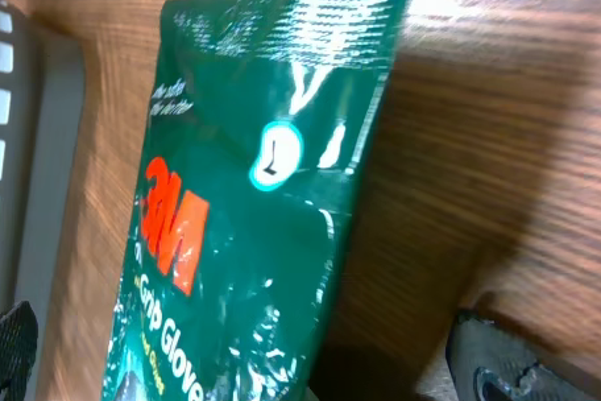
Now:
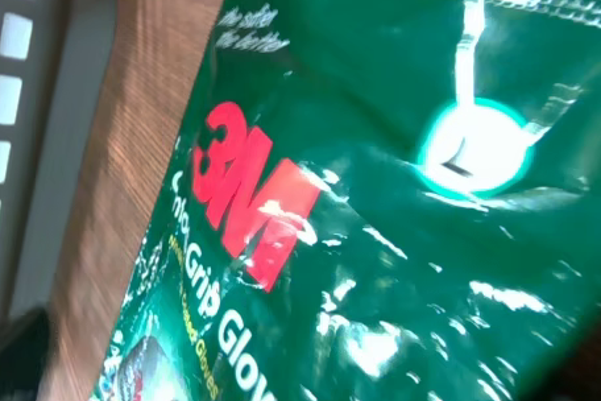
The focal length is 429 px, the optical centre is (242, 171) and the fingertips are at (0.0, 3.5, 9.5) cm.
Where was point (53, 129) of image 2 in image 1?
[36, 180]
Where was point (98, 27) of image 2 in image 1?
[69, 86]
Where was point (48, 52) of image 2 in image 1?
[27, 112]
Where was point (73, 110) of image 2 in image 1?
[52, 162]
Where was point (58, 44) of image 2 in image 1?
[36, 104]
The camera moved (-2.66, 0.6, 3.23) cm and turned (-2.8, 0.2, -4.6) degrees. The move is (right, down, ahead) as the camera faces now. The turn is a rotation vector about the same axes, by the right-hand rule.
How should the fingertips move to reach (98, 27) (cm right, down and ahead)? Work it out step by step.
In image 1: (69, 86)
Lens distortion: small
Corrected for the turn = (69, 86) rotated by (2.8, -0.2, 4.6) degrees = (74, 50)
Shift in x = 74 - 98 = -24 px
Pixels from centre = 74 - 242 = -168 px
Depth = (focal length * move right - pixels from centre * move ahead) / shift = (429 * (-2.66) - (-168) * 3.23) / (-24) = (-1141.14 - (-542.64)) / (-24) = -598.5 / (-24) = 24.9 cm
Right of the camera = (x - centre x) * depth / focal length = (98 - 242) * 24.9 / 429 = -8.4 cm
Down from the camera = (y - centre y) * depth / focal length = (27 - 171) * 24.9 / 429 = -8.4 cm
Offset = (right, down, depth) - fingertips = (-8.4, -8.4, 24.9) - (0.0, 3.5, 9.5) = (-8.4, -11.9, 15.4) cm
If I closed now, would that point be between the fingertips? no
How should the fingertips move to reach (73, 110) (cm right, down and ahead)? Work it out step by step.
In image 1: (52, 162)
Lens distortion: small
Corrected for the turn = (52, 162) rotated by (2.8, -0.2, 4.6) degrees = (52, 126)
Shift in x = 52 - 73 = -21 px
Pixels from centre = 52 - 242 = -190 px
Depth = (focal length * move right - pixels from centre * move ahead) / shift = (429 * (-2.66) - (-190) * 3.23) / (-21) = (-1141.14 - (-613.7)) / (-21) = -527.44 / (-21) = 25.1 cm
Right of the camera = (x - centre x) * depth / focal length = (73 - 242) * 25.1 / 429 = -9.9 cm
Down from the camera = (y - centre y) * depth / focal length = (110 - 171) * 25.1 / 429 = -3.6 cm
Offset = (right, down, depth) - fingertips = (-9.9, -3.6, 25.1) - (0.0, 3.5, 9.5) = (-9.9, -7.1, 15.6) cm
If I closed now, would that point be between the fingertips? no
